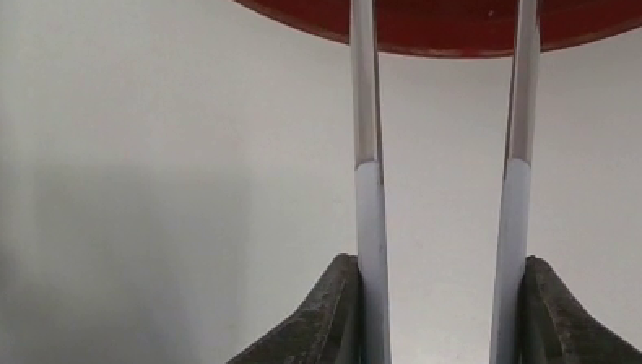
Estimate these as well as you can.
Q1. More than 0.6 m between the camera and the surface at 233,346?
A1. Nope.

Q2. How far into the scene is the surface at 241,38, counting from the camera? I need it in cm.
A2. Roughly 25.8 cm.

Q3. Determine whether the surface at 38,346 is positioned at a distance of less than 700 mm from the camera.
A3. Yep.

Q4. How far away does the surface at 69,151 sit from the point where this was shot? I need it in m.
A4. I'd estimate 0.288 m.

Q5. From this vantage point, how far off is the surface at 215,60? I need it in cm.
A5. 26.3 cm, roughly.

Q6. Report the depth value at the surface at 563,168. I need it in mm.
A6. It's roughly 235 mm from the lens.

